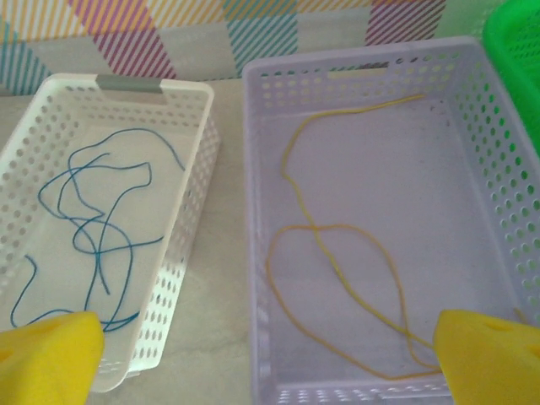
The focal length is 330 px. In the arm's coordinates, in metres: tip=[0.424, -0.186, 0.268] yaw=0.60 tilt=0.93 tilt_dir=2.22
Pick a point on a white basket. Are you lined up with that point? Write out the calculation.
White basket: pixel (187, 244)
Where the gripper would land if lowered straight down: (284, 359)
Error right in the image ≈ -0.095 m
Error up in the image ≈ 0.109 m
Image right, in the arm's axes = (cos(yaw), sin(yaw)) = (cos(0.60), sin(0.60)) = (0.825, 0.565)
Image up, in the arm's axes = (-sin(yaw), cos(yaw)) = (-0.565, 0.825)
Move = error right * image right + error up * image up = -0.095 * (0.825, 0.565) + 0.109 * (-0.565, 0.825) = (-0.140, 0.036) m
Goal = tip + move = (0.424, -0.186) + (-0.140, 0.036) = (0.284, -0.150) m
Distance to move = sqrt((-0.140)^2 + 0.036^2) = 0.145 m
Lined up (within 0.02 m)? 0.145 >= 0.02, so no
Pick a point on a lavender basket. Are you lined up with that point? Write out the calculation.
Lavender basket: pixel (253, 211)
Where the gripper would land if lowered straight down: (284, 359)
Error right in the image ≈ -0.023 m
Error up in the image ≈ 0.121 m
Image right, in the arm's axes = (cos(yaw), sin(yaw)) = (cos(0.60), sin(0.60)) = (0.825, 0.565)
Image up, in the arm's axes = (-sin(yaw), cos(yaw)) = (-0.565, 0.825)
Move = error right * image right + error up * image up = -0.023 * (0.825, 0.565) + 0.121 * (-0.565, 0.825) = (-0.087, 0.087) m
Goal = tip + move = (0.424, -0.186) + (-0.087, 0.087) = (0.337, -0.099) m
Distance to move = sqrt((-0.087)^2 + 0.087^2) = 0.123 m
Lined up (within 0.02 m)? 0.123 >= 0.02, so no
